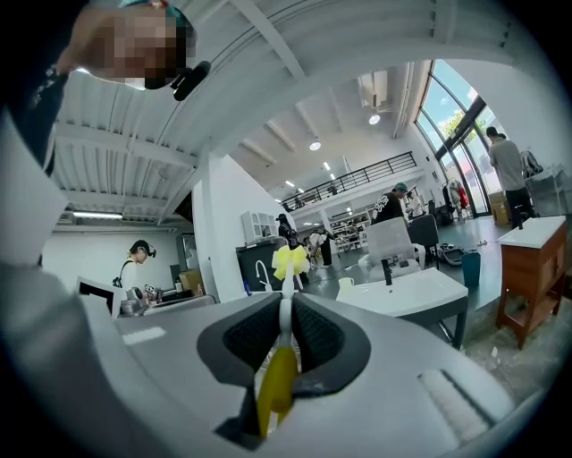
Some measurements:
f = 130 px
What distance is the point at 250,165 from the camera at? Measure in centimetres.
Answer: about 666.4 centimetres
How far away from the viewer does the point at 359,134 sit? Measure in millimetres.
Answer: about 5346 millimetres
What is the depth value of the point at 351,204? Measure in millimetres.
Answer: about 6204 millimetres
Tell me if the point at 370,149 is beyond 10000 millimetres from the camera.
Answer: no
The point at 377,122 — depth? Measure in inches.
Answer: about 185.8 inches
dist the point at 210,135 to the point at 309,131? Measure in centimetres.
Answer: about 574.7 centimetres
